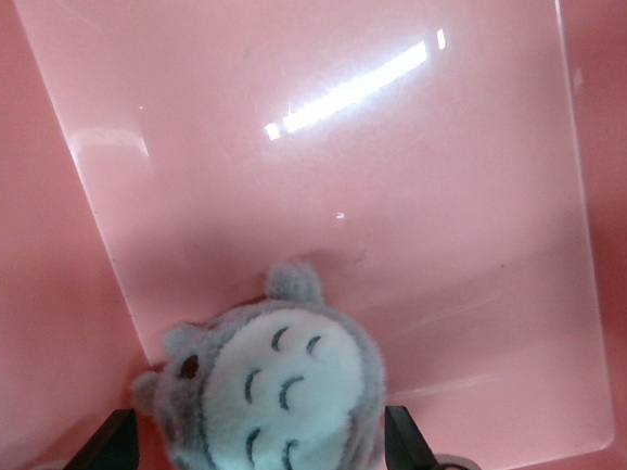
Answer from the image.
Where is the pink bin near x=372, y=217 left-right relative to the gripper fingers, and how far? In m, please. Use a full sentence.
The lateral move that lines the hand up with the pink bin near x=372, y=217 is 0.050m right.
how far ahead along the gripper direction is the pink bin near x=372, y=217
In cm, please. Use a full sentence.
Along the tool axis, the pink bin near x=372, y=217 sits beyond the tool tip by 3.8cm.
